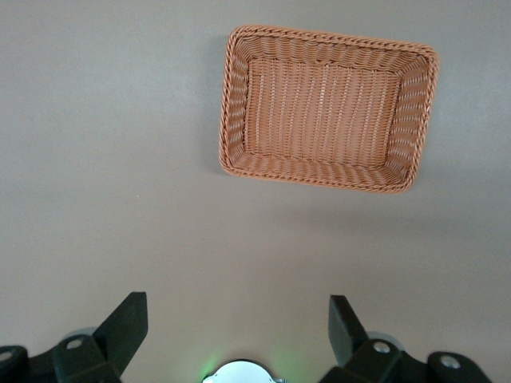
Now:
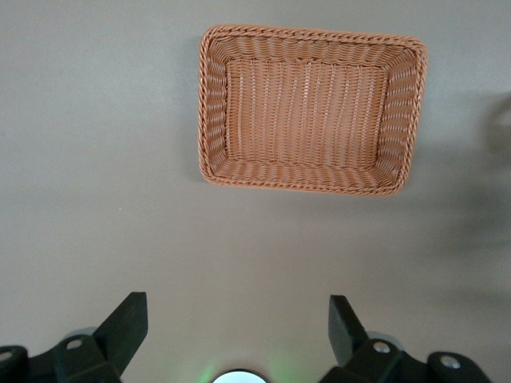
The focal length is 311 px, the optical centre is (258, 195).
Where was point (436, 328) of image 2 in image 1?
[436, 326]
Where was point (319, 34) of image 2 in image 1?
[339, 38]
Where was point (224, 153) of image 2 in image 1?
[242, 147]
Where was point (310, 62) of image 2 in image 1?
[328, 64]
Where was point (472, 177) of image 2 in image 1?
[476, 181]
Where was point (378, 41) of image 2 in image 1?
[394, 47]
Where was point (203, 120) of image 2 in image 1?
[225, 113]
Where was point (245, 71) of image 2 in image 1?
[266, 70]
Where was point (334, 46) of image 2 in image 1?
[352, 50]
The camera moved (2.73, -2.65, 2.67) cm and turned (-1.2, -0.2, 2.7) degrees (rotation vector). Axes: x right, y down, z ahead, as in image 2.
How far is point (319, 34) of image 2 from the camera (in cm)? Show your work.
Match in image 1: (339, 38)
Lens distortion: small
Corrected for the turn = (339, 38) rotated by (1.2, 0.2, -2.7) degrees = (333, 26)
Parallax in x = 333 − 319 = 14 px
Pixels from centre = 333 − 258 = 75 px
Depth = (focal length × move right − pixels from centre × move ahead) ÷ parallax = (311 × 2.73 − 75 × 2.67) ÷ 14 = (849.03 − 200.25) ÷ 14 = 648.78 ÷ 14 = 46.3 cm
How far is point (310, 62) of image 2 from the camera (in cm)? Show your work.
Match in image 1: (328, 64)
Lens distortion: small
Corrected for the turn = (328, 64) rotated by (1.2, 0.2, -2.7) degrees = (323, 53)
Parallax in x = 323 − 310 = 13 px
Pixels from centre = 323 − 258 = 65 px
Depth = (focal length × move right − pixels from centre × move ahead) ÷ parallax = (311 × 2.73 − 65 × 2.67) ÷ 13 = (849.03 − 173.55) ÷ 13 = 675.48 ÷ 13 = 52.0 cm
